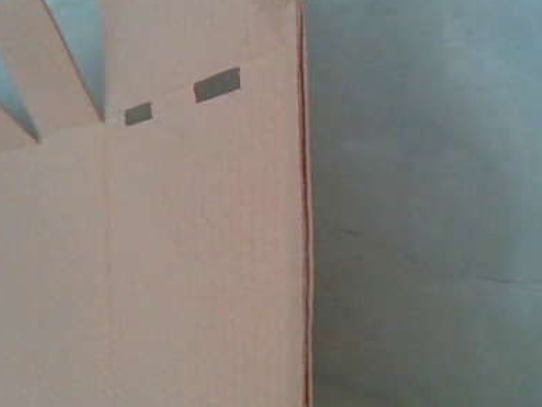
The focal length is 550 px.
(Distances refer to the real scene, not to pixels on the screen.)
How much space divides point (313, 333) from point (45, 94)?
12.0 cm

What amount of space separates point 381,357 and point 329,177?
0.173 feet

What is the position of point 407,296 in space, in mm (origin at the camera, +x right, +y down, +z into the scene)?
(37, 25, 145)

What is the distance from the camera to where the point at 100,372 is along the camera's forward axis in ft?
0.576

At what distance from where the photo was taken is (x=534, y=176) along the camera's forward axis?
131 mm

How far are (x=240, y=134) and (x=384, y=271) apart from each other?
5.5cm

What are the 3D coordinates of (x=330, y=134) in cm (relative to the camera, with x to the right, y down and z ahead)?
(1.7, -2.0, 16.0)

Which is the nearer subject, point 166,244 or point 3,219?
point 166,244

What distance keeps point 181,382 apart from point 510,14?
0.126 m

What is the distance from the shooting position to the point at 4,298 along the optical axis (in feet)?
0.707

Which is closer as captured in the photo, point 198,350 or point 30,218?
point 198,350

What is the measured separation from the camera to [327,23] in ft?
0.534

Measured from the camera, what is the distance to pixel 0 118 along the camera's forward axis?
0.208 meters

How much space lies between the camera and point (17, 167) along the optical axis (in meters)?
0.210

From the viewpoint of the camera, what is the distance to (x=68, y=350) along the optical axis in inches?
7.47

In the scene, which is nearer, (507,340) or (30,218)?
(507,340)

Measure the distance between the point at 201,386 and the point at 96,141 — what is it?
88mm

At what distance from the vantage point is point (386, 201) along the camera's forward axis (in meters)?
0.150

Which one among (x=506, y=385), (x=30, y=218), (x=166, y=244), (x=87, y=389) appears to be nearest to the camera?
(x=506, y=385)

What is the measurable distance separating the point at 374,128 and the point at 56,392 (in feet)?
0.466

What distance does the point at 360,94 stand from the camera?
0.513ft

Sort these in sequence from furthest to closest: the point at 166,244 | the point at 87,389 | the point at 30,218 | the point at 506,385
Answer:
the point at 30,218, the point at 87,389, the point at 166,244, the point at 506,385

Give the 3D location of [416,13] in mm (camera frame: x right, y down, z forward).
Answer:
(39, -51, 149)
